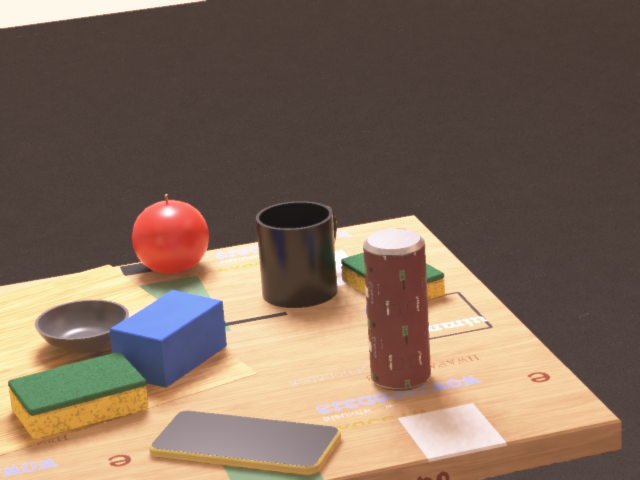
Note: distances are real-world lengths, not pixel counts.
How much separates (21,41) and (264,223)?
4290 mm

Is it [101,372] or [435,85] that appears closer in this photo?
[101,372]

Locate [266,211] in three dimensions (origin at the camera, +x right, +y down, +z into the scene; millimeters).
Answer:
(-53, -28, 1743)

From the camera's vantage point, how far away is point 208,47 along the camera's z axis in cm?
567.0

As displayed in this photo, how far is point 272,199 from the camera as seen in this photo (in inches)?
171.95

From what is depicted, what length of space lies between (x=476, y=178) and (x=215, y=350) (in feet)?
9.30

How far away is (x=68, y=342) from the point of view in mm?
1626

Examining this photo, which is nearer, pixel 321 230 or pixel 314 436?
pixel 314 436

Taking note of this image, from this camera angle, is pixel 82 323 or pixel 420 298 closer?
pixel 420 298

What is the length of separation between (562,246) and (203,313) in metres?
2.46

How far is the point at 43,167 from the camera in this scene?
469.7 centimetres

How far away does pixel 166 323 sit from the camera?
1.59 metres

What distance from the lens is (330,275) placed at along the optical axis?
1.73m

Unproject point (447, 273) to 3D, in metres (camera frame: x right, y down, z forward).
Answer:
(0.127, 0.033, 1.774)

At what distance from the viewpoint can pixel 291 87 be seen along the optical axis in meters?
5.21

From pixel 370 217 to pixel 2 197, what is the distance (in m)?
0.97

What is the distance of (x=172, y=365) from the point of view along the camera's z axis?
5.178 feet
